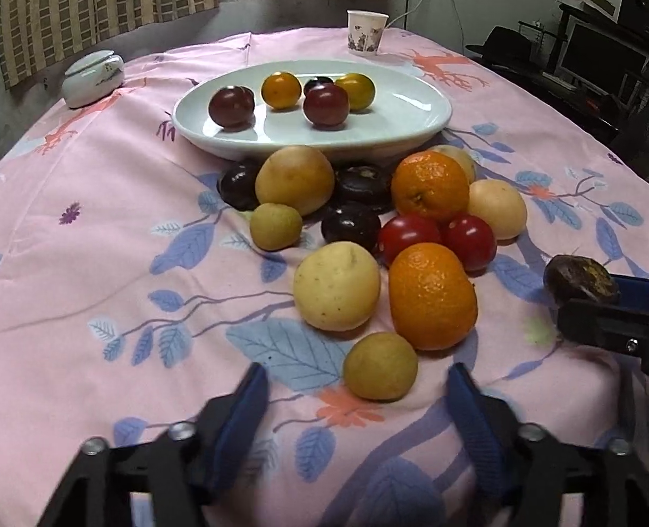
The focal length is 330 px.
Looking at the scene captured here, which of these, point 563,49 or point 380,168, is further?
point 563,49

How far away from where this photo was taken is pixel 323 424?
10.4 cm

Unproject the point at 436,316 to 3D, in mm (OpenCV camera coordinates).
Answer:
(41, 19, 115)

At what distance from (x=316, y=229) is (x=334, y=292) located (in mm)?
71

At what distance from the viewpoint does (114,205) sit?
0.713 feet

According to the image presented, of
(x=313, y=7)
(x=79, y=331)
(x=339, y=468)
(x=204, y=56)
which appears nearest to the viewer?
(x=339, y=468)

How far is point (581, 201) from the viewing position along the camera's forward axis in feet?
0.708

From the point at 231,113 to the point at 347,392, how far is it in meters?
0.240

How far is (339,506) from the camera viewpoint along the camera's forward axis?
75 millimetres

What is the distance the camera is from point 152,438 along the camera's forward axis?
0.099 m

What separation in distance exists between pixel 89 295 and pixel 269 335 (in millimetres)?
120

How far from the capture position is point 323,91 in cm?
24.8

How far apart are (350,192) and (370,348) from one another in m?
0.104

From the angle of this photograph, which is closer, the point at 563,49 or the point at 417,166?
the point at 417,166

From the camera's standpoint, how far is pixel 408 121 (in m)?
0.283

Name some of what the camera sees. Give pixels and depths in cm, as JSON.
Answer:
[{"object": "small yellow fruit", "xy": [380, 365], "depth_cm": 11.4}]

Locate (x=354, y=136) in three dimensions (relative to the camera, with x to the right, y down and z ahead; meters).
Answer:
(0.024, -0.107, 0.260)

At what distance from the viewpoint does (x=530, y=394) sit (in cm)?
9.6
